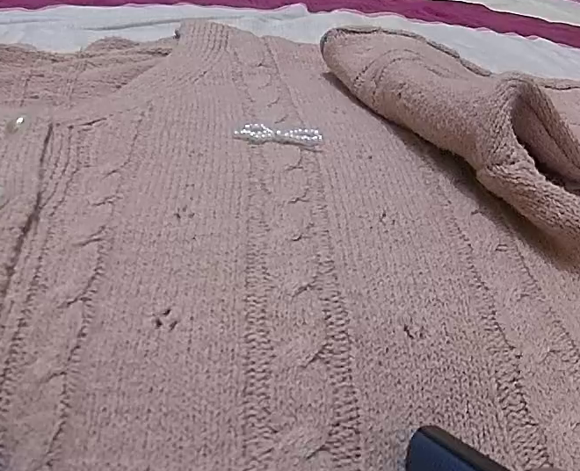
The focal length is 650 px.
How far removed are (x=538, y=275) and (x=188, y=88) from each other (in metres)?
0.195

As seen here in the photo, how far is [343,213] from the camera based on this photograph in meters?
0.219

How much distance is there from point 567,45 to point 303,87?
15.12 inches

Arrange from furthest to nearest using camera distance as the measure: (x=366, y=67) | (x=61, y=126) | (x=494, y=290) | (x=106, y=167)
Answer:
(x=366, y=67)
(x=61, y=126)
(x=106, y=167)
(x=494, y=290)

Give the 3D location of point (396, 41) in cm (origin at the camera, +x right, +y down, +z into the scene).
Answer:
(5.8, -10.2, 33.2)

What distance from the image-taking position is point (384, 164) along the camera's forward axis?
0.257 metres

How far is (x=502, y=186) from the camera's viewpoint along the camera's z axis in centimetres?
22.2

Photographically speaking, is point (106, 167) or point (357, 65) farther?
point (357, 65)

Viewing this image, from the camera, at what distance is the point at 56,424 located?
13.0 cm

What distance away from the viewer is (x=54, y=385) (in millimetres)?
140

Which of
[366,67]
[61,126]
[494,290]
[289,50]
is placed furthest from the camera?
[289,50]

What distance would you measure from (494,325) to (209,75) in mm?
221

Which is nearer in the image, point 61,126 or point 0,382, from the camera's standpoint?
point 0,382

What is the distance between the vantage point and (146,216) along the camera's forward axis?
208 mm

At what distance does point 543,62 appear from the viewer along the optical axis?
0.470 metres

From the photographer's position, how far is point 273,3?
22.06 inches

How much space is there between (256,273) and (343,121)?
0.131 metres

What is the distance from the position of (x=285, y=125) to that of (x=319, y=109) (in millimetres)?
30

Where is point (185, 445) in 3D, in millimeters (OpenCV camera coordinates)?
(-21, 43, 129)

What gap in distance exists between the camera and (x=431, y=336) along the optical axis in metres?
0.165

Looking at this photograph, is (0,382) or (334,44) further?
(334,44)

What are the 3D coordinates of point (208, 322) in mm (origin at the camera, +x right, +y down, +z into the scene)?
(-21, 22, 165)
